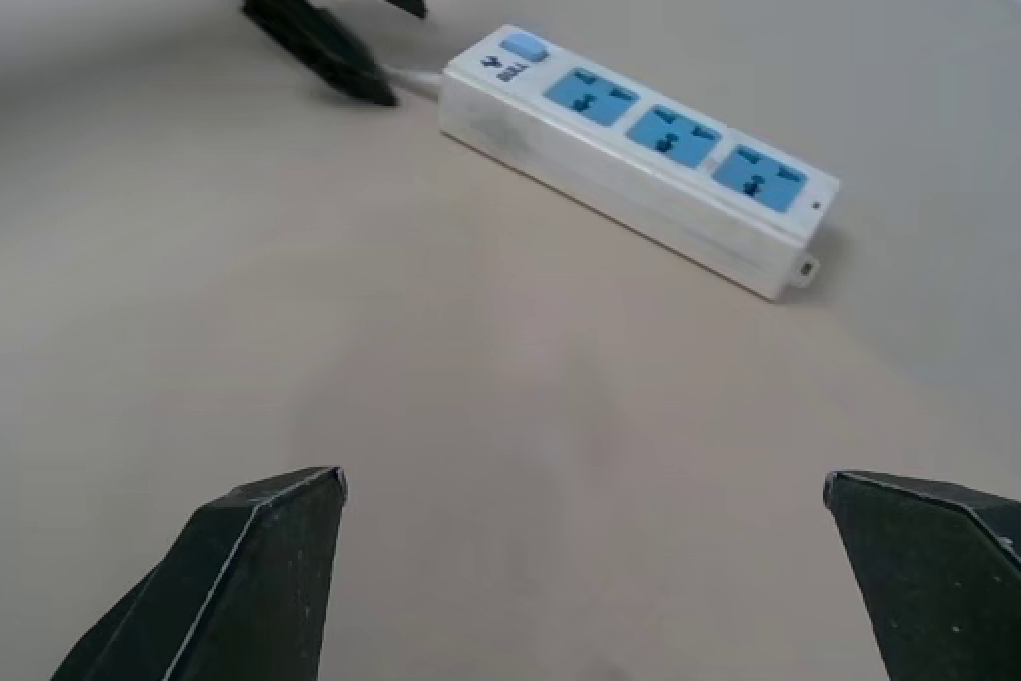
If I put my fingers on the right side of the power strip, from the camera's view, are they between the power strip and the blue switch? no
Where would you grab the power strip, its left or right side, to pull it in toward the middle of the image? left
